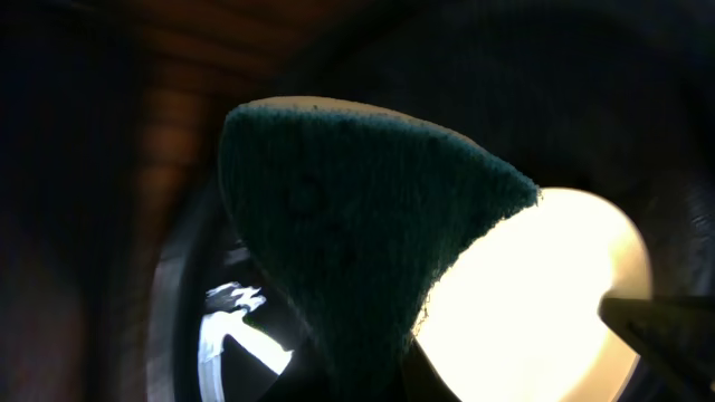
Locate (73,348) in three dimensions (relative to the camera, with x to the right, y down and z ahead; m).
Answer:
(-0.112, 0.058, 0.140)

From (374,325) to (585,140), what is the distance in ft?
0.587

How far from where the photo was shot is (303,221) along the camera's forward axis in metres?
0.068

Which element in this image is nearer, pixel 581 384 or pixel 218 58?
pixel 218 58

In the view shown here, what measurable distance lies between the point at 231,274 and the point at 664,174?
0.250 m

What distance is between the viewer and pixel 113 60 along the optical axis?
12.0 cm

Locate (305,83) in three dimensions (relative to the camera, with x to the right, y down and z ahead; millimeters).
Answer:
(-21, -46, 141)

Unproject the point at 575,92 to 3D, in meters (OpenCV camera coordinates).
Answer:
(0.108, -0.055, 0.181)

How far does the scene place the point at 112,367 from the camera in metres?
0.147

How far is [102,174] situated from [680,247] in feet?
1.084

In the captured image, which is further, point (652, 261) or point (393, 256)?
point (652, 261)

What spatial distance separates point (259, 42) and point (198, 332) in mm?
119

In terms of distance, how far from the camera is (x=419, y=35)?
0.490 feet

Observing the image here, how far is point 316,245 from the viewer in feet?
0.224

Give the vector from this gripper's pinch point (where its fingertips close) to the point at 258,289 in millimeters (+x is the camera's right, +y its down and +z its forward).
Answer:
(-42, 4, 59)

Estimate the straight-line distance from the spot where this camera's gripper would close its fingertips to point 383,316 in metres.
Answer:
0.030

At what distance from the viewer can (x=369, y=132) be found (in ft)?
0.213

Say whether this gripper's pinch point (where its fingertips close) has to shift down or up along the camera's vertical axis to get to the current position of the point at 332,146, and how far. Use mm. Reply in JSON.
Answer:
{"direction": "up", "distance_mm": 44}

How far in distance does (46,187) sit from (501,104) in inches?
7.29

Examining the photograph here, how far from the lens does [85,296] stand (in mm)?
137

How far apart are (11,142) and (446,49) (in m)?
0.162

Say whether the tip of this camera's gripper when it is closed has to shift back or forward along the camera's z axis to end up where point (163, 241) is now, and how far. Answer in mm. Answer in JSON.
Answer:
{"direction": "forward", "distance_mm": 45}

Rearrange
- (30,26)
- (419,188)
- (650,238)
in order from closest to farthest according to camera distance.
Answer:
1. (419,188)
2. (30,26)
3. (650,238)

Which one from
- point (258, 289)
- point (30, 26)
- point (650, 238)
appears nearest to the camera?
point (30, 26)

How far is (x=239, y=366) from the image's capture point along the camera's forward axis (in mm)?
161

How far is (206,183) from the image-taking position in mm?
139
